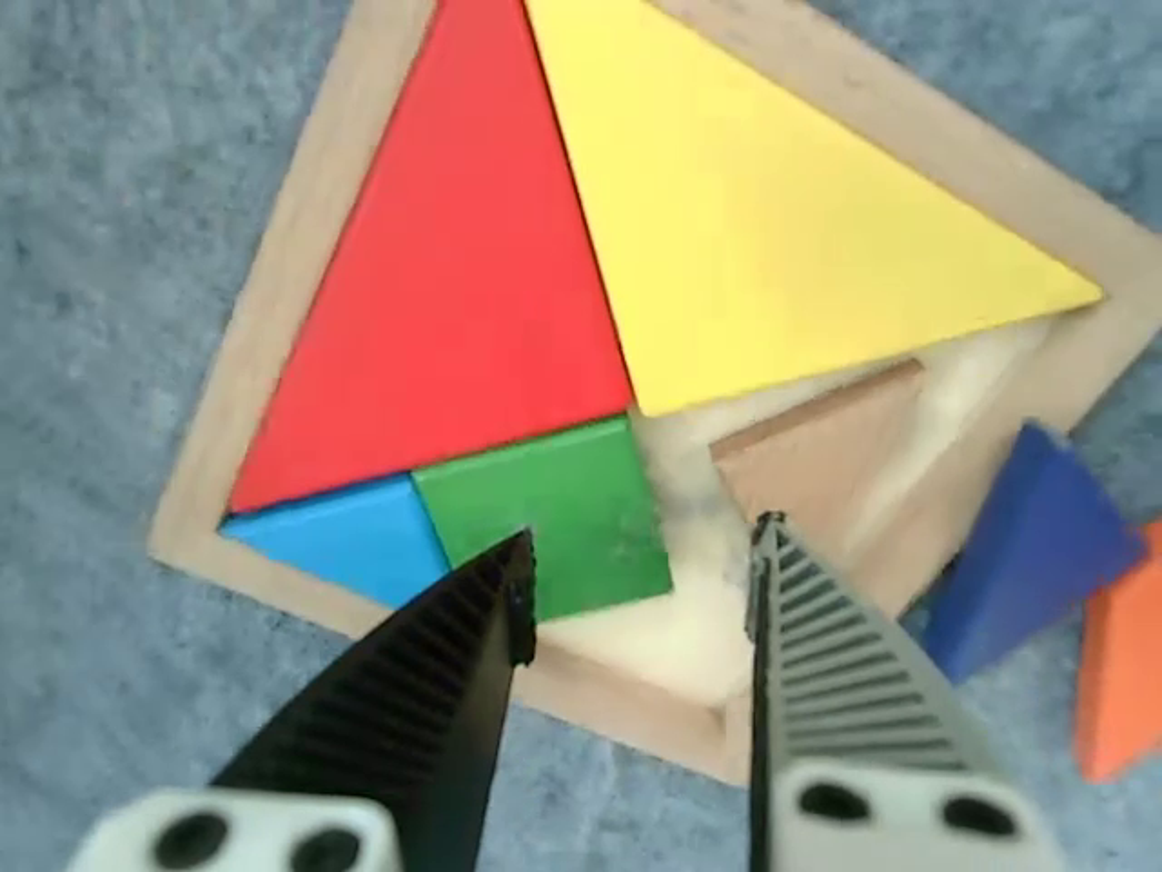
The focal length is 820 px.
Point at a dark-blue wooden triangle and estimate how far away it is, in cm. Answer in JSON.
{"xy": [1050, 540], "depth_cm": 13.3}
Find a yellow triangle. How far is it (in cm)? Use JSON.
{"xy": [772, 249], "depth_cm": 11.4}
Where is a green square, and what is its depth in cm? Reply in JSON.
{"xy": [574, 485], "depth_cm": 13.1}
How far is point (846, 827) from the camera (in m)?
0.070
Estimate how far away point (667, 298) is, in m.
0.117
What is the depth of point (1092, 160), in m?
0.118
